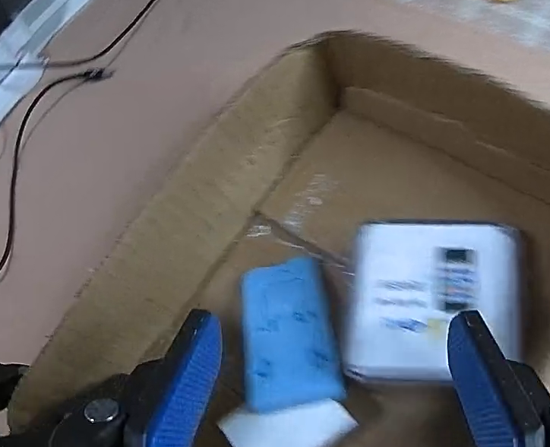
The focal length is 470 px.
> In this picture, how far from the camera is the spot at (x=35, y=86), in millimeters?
Approximately 412 mm.
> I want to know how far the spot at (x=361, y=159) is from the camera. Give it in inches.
It's about 9.8 in away.
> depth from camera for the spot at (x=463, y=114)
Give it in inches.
It's 8.1 in away.
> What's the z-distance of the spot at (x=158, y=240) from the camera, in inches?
8.6 in, roughly.
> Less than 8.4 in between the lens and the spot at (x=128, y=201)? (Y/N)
N.
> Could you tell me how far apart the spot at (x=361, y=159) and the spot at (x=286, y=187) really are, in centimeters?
Close to 4.4 cm.
